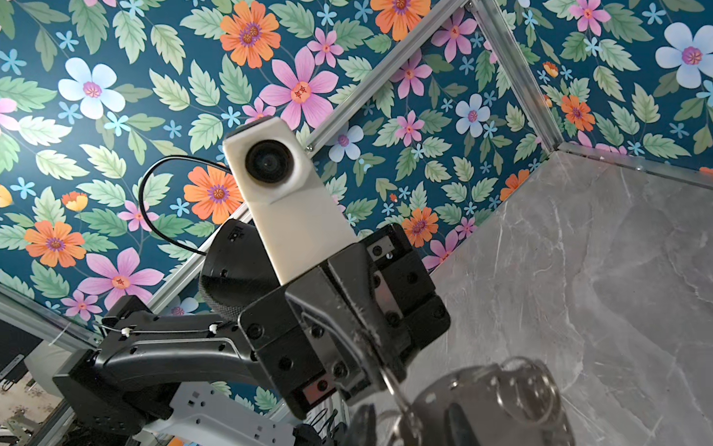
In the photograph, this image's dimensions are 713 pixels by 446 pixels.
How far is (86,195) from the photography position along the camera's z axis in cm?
69.1

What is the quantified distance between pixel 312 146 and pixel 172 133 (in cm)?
25.1

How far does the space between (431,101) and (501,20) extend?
20.0 cm

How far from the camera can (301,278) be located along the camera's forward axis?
0.172 meters

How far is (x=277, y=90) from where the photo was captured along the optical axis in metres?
0.672

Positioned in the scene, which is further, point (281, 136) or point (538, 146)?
point (538, 146)

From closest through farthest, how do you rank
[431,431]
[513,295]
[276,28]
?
1. [431,431]
2. [513,295]
3. [276,28]

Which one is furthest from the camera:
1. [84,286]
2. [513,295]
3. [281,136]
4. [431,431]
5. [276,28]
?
[84,286]

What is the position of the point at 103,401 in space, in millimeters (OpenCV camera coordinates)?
(-239, 162, 356)

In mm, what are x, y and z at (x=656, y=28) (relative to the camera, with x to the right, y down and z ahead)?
(393, -240, 382)

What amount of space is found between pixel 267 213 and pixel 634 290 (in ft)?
1.634

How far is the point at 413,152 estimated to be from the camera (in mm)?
747

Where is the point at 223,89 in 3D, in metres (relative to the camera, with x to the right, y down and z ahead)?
(-0.237, -0.231, 0.662)

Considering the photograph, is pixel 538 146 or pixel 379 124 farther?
pixel 538 146

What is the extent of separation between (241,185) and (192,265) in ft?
2.110

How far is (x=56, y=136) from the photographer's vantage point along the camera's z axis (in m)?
0.657

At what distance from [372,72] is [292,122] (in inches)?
7.31

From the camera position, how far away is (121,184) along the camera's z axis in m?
0.692

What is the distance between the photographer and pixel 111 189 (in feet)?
2.275

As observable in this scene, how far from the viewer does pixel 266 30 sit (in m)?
0.639

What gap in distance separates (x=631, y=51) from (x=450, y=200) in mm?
440

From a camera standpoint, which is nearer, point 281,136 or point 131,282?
point 281,136

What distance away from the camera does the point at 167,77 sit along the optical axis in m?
0.646
